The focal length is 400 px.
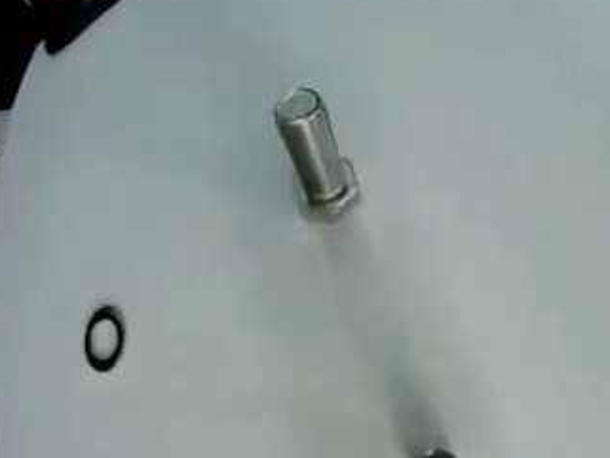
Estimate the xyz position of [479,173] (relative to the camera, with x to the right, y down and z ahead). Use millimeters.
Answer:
(84, -30, 186)

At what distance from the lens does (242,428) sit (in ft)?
0.536

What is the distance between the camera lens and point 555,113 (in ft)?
0.633

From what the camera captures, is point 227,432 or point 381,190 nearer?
point 227,432

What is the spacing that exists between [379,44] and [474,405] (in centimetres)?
21.9

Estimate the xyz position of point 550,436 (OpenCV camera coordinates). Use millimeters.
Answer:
(98, 84, 127)

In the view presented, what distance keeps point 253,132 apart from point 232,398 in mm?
143

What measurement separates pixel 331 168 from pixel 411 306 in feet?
0.224

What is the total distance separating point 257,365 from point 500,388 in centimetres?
10.7

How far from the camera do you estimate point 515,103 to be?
20.1cm

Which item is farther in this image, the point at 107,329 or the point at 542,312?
the point at 107,329

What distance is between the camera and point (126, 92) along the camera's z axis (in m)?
0.290

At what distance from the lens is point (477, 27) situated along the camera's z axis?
0.236 m

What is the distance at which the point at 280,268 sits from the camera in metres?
0.190

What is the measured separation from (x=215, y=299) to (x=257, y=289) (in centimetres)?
2.2

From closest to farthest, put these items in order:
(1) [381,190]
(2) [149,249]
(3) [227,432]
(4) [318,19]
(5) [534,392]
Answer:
(5) [534,392] → (3) [227,432] → (1) [381,190] → (2) [149,249] → (4) [318,19]

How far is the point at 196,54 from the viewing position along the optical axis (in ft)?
0.933

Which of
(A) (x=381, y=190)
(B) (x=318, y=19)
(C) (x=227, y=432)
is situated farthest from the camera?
(B) (x=318, y=19)

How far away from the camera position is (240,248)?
0.656 feet

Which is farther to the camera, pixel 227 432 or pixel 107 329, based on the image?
pixel 107 329

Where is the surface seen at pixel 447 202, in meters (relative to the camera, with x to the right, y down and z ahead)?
(0.066, -0.014, 0.183)

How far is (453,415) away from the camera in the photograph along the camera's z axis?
5.63 inches

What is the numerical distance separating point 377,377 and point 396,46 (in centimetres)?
19.9
